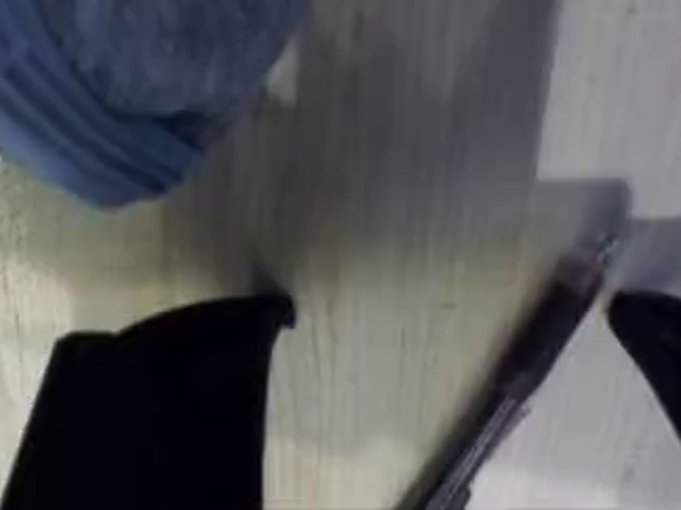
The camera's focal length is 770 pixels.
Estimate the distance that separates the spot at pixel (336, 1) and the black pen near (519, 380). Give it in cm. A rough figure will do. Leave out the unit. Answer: 11
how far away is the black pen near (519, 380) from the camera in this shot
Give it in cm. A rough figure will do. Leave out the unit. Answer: 22
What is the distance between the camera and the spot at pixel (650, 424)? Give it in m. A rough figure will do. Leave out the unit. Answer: 0.24
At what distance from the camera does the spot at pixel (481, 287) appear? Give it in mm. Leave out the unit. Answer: 207
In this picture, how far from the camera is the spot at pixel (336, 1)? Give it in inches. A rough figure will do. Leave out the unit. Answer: 7
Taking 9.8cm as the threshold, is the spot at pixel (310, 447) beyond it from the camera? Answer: yes
